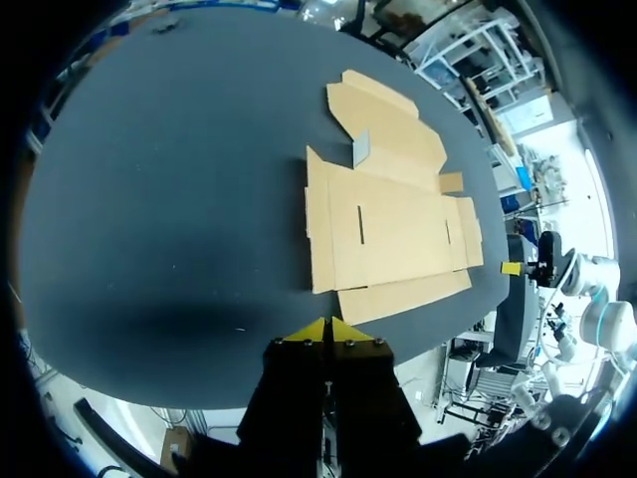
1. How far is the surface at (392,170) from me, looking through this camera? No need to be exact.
28 centimeters
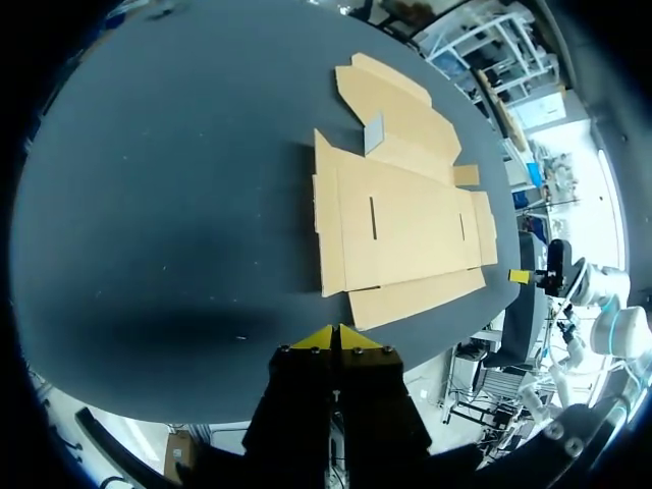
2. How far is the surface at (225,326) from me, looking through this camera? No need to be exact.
14 centimeters
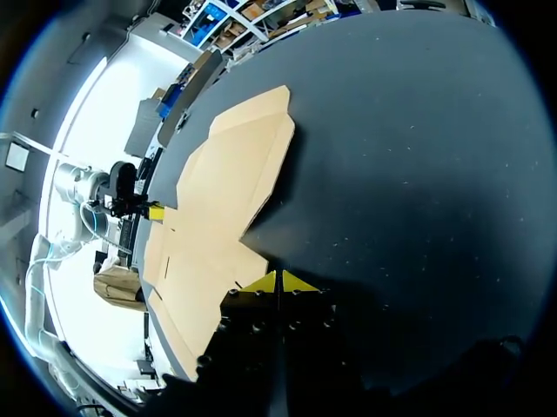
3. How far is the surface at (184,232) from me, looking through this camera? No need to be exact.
25 centimeters
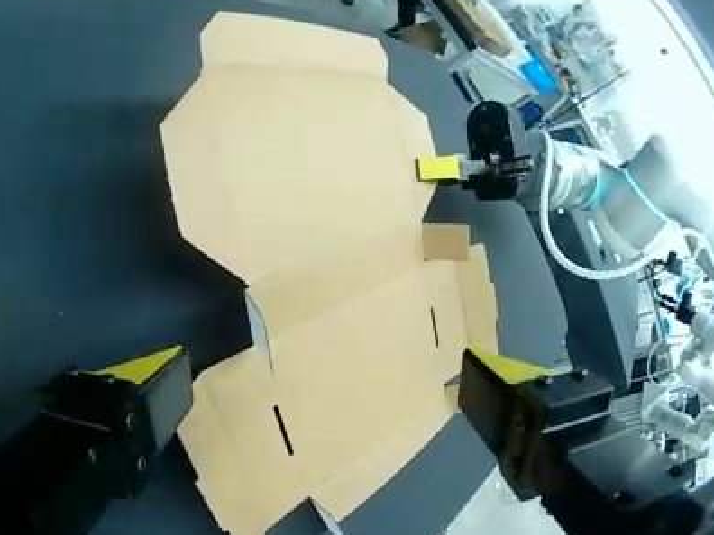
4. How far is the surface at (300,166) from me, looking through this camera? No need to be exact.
26 centimeters
